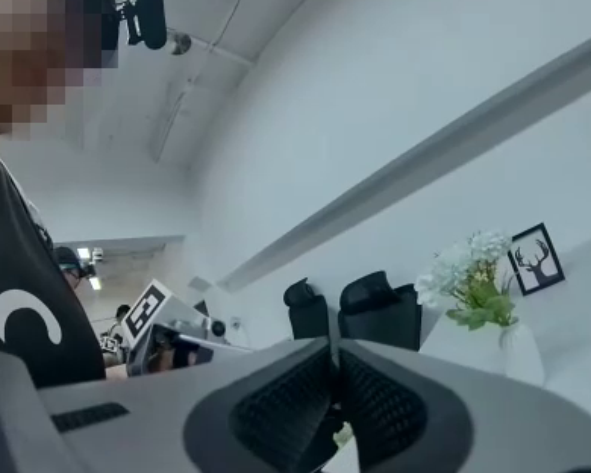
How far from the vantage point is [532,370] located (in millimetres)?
198

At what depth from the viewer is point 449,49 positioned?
2.363 feet

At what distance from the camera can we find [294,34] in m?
1.434

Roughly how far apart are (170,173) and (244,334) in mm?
2108

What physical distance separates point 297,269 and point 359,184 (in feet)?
2.754

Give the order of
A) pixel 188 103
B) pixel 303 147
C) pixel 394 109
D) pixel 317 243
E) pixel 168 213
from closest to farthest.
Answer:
pixel 394 109
pixel 303 147
pixel 317 243
pixel 188 103
pixel 168 213

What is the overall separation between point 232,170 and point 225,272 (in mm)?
973

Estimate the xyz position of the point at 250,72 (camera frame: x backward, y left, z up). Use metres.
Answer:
(-1.851, 0.458, 1.496)

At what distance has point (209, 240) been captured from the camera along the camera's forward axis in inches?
97.16

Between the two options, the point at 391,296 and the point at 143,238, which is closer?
the point at 391,296

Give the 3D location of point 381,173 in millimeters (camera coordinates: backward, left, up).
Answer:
(-1099, -435, 328)

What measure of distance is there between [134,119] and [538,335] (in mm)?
3244

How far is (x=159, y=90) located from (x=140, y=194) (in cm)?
113.0

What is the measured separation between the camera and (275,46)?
1604 mm

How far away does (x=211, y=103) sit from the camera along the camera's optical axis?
2126 mm

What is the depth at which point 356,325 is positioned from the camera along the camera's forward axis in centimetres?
111.7

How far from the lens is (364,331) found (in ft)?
3.487

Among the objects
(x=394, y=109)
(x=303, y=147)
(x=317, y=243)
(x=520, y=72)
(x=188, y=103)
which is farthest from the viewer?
(x=188, y=103)

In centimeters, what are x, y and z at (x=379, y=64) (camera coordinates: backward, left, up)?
(-98.7, -41.6, 92.4)

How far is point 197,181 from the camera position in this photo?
105.20 inches

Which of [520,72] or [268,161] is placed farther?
[268,161]

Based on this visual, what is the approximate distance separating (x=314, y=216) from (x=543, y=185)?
3.990ft

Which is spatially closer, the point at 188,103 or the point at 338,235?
the point at 338,235
